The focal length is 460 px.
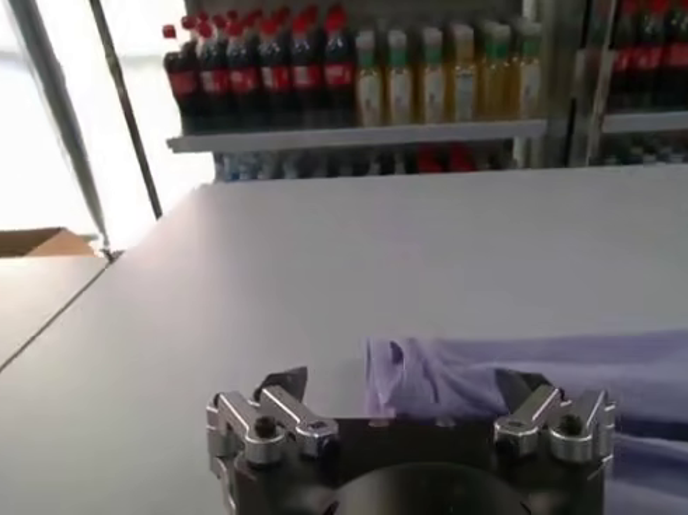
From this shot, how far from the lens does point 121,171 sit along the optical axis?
189.4 cm

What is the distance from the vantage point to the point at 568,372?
0.885ft

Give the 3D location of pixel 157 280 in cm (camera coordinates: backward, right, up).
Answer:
(-42.0, -16.4, -2.1)

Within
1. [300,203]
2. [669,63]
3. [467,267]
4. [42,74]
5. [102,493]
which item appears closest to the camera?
[102,493]

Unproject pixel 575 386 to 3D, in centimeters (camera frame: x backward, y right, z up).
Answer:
(-26.5, 13.8, -7.7)

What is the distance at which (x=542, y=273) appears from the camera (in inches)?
14.68

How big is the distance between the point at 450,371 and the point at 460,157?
1.017 metres

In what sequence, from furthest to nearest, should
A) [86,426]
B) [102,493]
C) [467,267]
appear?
[467,267]
[86,426]
[102,493]

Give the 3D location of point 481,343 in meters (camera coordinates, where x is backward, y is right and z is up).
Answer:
(-0.301, 0.092, -0.057)

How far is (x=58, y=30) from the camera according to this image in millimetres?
1642

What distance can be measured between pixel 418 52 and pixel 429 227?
2.365 ft

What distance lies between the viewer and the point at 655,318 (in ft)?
1.020

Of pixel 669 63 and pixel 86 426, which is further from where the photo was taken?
pixel 669 63

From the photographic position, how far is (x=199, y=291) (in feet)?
1.305

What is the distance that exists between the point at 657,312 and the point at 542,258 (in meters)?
0.102

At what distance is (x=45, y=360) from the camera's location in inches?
13.27

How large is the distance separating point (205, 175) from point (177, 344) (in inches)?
52.73

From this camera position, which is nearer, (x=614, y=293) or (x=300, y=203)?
(x=614, y=293)

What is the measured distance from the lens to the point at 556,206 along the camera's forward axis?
479 mm

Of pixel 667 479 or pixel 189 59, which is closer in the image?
pixel 667 479

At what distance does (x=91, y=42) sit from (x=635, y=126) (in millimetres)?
1723

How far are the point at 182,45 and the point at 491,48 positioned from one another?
27.13 inches

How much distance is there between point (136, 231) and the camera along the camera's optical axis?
80.11 inches
